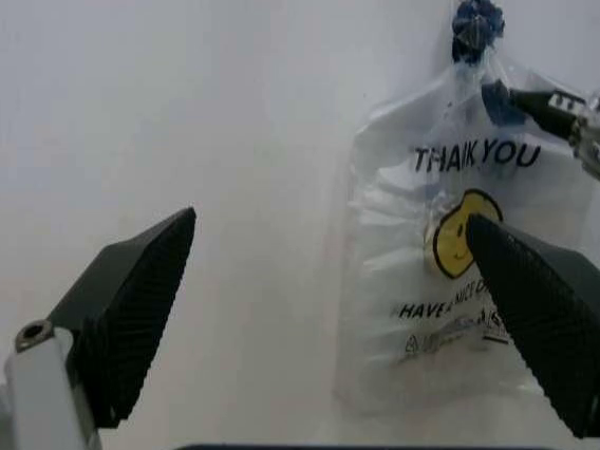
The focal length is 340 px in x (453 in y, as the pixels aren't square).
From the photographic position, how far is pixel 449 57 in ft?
1.469

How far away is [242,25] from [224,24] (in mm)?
22

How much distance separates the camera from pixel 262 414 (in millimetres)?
512

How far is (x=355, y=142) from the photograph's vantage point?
45.6cm

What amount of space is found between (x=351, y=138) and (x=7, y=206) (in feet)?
1.488

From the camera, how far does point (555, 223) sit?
1.609ft

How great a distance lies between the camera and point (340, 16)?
1.419ft

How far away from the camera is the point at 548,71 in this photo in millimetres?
460

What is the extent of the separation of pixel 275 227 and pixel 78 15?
1.017 feet

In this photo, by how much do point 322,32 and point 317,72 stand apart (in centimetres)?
3.7

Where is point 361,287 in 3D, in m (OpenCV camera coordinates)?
(0.081, 0.062, 0.452)

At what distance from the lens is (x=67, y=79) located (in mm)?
425

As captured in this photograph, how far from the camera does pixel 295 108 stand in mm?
446

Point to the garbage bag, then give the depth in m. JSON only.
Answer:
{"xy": [462, 261], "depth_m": 0.453}

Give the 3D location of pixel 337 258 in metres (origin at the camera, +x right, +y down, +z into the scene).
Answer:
(0.052, 0.035, 0.481)
